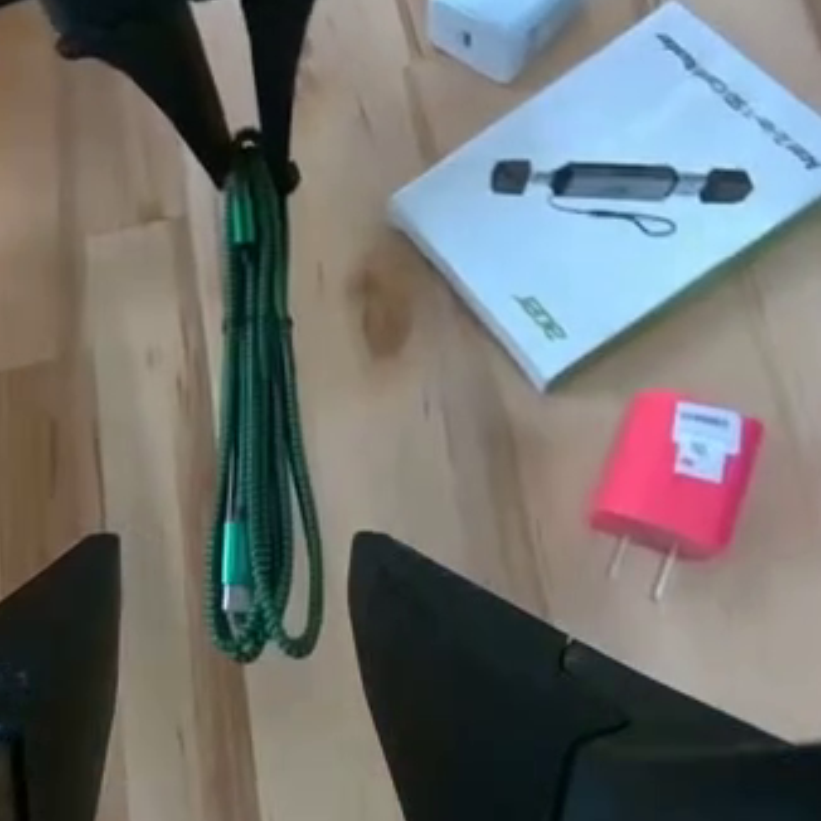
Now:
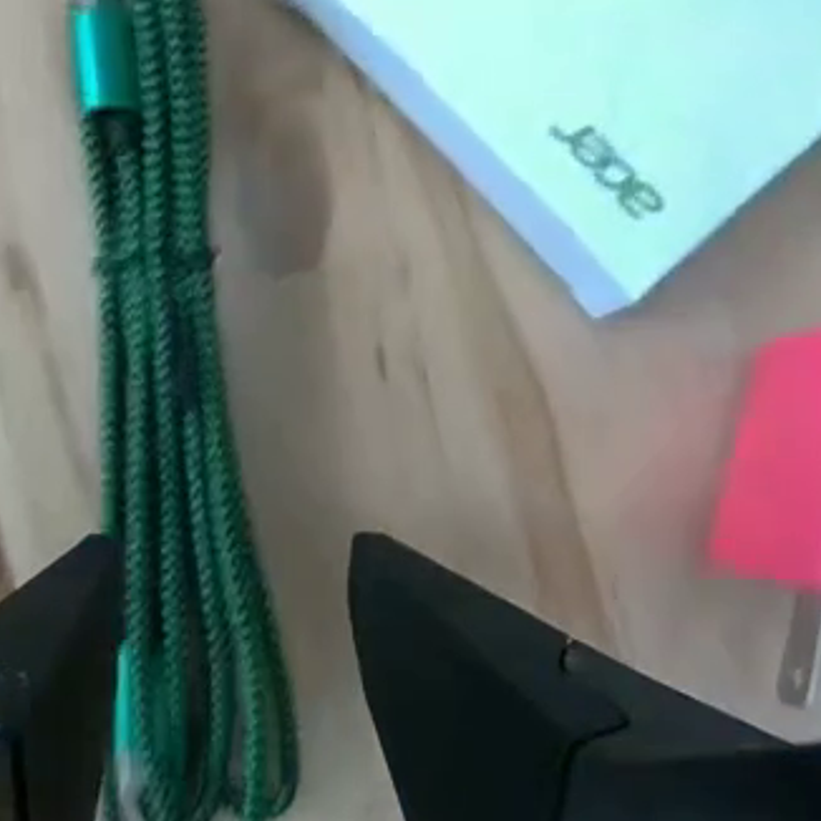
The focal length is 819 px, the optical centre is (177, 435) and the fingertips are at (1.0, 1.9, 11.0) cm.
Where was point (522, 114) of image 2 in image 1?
[500, 288]
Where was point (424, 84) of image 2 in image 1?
[456, 272]
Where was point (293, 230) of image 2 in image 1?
[388, 338]
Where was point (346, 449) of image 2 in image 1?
[403, 450]
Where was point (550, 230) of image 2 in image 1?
[511, 345]
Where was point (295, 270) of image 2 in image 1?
[385, 357]
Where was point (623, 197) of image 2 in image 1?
[546, 330]
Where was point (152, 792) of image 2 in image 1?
[250, 601]
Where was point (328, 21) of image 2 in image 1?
[414, 238]
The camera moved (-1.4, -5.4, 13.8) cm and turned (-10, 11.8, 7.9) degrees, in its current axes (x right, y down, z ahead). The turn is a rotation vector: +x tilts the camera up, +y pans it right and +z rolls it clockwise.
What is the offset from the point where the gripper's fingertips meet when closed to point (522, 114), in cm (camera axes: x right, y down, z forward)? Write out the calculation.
Same point in image 1: (500, 288)
Lens distortion: small
Corrected for the turn = (500, 288) rotated by (10, -11.8, -7.9) degrees = (296, 115)
Disparity in x = 296 - 522 = -226 px
Pixels from centre = 296 - 177 = 119 px
Depth = (focal length * move right - pixels from centre * move ahead) / disparity = (819 * (-1.4) - 119 * 13.8) / (-226) = (-1146.6 - 1642.2) / (-226) = -2788.8 / (-226) = 12.3 cm
Right of the camera = (x - centre x) * depth / focal length = (522 - 177) * 12.3 / 819 = 5.2 cm
Down from the camera = (y - centre y) * depth / focal length = (114 - 435) * 12.3 / 819 = -4.8 cm
Offset = (right, down, depth) - fingertips = (5.2, -4.8, 12.3) - (1.0, 1.9, 11.0) = (4.2, -6.7, 1.3) cm
Is that point where the fingertips would close? no
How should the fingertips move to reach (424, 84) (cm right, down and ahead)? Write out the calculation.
Same point in image 1: (456, 272)
Lens distortion: small
Corrected for the turn = (456, 272) rotated by (10, -11.8, -7.9) degrees = (253, 101)
Disparity in x = 253 - 424 = -171 px
Pixels from centre = 253 - 177 = 76 px
Depth = (focal length * move right - pixels from centre * move ahead) / disparity = (819 * (-1.4) - 76 * 13.8) / (-171) = (-1146.6 - 1048.8) / (-171) = -2195.4 / (-171) = 12.8 cm
Right of the camera = (x - centre x) * depth / focal length = (424 - 177) * 12.8 / 819 = 3.9 cm
Down from the camera = (y - centre y) * depth / focal length = (84 - 435) * 12.8 / 819 = -5.5 cm
Offset = (right, down, depth) - fingertips = (3.9, -5.5, 12.8) - (1.0, 1.9, 11.0) = (2.9, -7.4, 1.8) cm
Is that point where the fingertips would close? no
